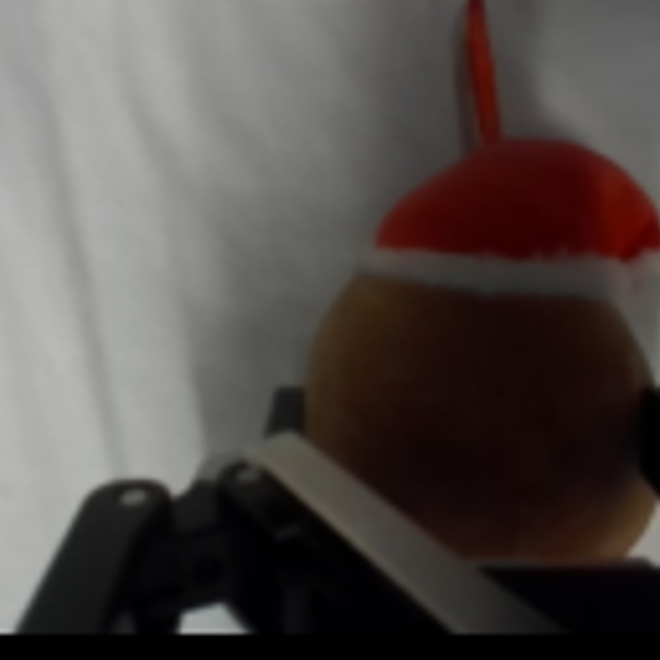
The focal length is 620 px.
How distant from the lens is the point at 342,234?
20.4cm

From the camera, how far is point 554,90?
189 millimetres

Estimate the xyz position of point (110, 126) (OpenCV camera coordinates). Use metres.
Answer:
(-0.070, -0.065, 0.200)

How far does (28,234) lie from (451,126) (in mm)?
143

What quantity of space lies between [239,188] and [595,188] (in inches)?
4.31

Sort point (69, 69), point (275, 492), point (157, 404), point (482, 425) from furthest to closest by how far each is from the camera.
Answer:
point (157, 404), point (69, 69), point (482, 425), point (275, 492)

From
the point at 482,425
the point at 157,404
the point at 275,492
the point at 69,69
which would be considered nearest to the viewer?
the point at 275,492

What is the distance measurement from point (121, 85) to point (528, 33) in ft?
0.417

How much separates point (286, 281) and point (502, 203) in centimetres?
8.8

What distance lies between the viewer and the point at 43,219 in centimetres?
20.9

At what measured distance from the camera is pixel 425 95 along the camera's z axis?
0.630ft

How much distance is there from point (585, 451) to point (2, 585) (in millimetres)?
225

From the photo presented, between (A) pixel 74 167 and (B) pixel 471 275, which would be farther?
(A) pixel 74 167

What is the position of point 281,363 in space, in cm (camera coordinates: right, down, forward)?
(-1.7, 1.2, 21.6)

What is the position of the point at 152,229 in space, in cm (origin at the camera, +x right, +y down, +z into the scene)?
(-5.9, -3.3, 20.8)

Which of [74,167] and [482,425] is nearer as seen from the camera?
[482,425]

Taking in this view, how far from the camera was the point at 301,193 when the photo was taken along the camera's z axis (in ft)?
0.661

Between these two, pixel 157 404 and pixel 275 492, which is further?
pixel 157 404

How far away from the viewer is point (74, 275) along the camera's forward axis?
213 mm

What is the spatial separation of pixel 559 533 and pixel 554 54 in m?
0.140

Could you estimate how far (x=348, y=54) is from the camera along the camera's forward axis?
190mm

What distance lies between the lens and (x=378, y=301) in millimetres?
145

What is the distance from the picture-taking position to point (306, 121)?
0.196 meters
